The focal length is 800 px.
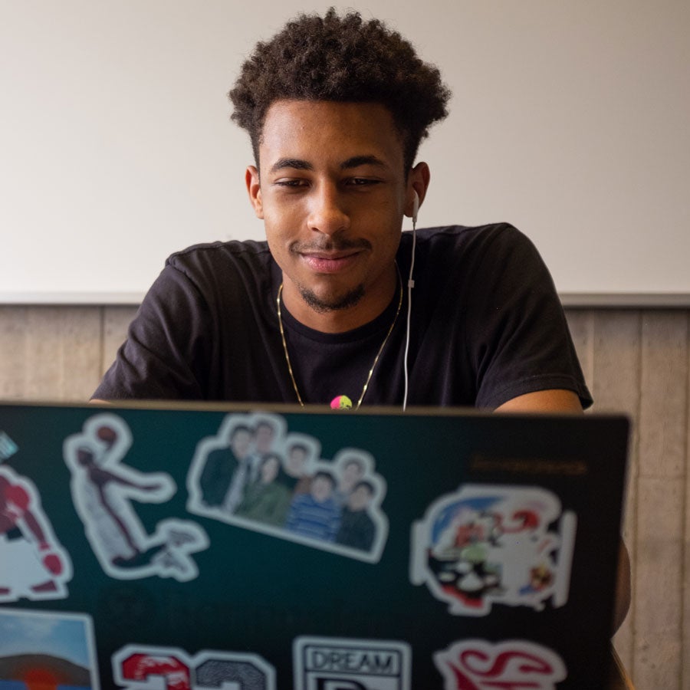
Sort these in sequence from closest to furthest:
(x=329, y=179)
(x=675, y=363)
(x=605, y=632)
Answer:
(x=605, y=632)
(x=329, y=179)
(x=675, y=363)

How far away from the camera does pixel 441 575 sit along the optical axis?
1.47 feet

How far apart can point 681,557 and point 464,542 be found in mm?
1592

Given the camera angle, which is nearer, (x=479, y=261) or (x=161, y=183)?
(x=479, y=261)

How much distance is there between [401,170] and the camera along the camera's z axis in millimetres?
1182

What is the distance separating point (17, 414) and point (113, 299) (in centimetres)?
154

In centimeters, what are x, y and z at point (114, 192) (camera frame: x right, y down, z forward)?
(-56, -37, 196)

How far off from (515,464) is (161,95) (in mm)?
1723

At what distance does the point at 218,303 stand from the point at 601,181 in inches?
38.4

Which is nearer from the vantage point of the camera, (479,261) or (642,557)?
(479,261)

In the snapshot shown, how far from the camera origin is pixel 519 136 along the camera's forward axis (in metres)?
1.80

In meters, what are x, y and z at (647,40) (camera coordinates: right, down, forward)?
(0.66, -0.66, 1.74)

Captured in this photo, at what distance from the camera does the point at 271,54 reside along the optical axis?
1221mm

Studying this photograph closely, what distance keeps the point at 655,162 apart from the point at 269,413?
61.6 inches

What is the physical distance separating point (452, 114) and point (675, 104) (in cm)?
48

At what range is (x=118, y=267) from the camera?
1.97 meters

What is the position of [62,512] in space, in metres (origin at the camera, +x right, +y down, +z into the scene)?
(-0.17, 0.10, 0.47)

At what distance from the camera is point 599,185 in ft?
5.83

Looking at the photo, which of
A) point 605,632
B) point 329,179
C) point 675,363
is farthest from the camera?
point 675,363

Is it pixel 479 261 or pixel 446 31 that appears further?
pixel 446 31

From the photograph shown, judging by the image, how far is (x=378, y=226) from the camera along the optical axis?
44.5 inches

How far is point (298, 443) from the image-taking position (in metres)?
0.43

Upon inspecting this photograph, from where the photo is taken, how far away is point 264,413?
43 centimetres
